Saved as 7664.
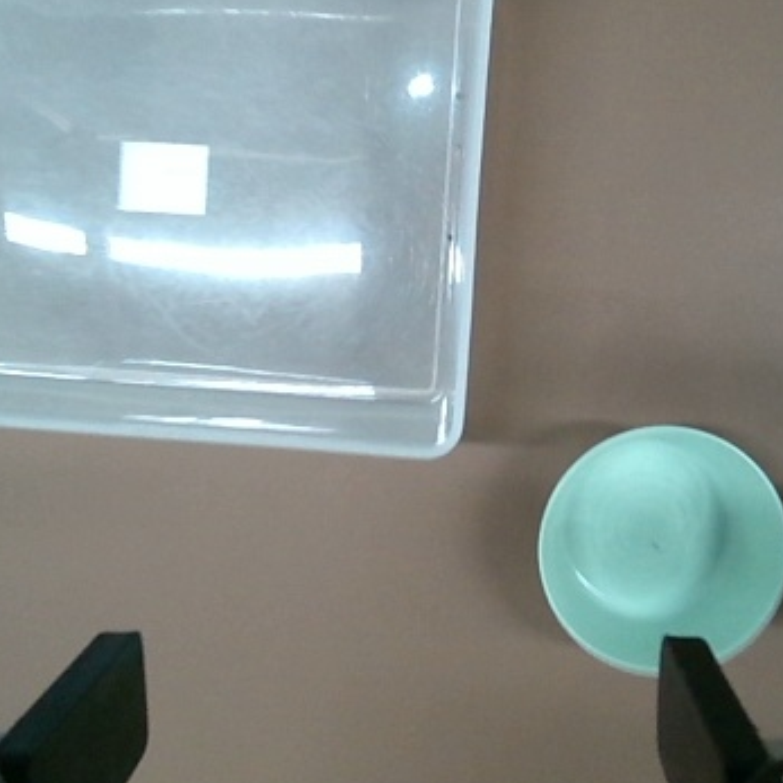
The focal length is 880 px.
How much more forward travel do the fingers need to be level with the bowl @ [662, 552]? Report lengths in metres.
0.290 metres.
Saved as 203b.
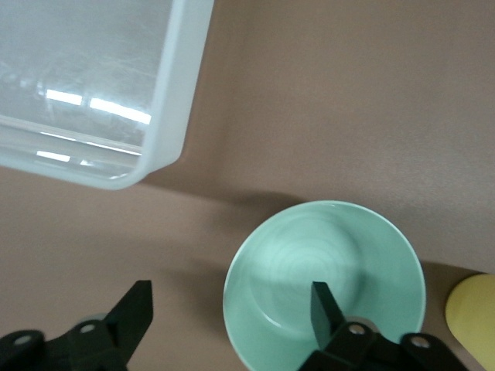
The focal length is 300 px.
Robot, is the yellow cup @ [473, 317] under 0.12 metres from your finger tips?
Nope.
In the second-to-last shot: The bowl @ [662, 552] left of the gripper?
Nope.
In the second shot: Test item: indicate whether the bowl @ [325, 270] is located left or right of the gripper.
Right.
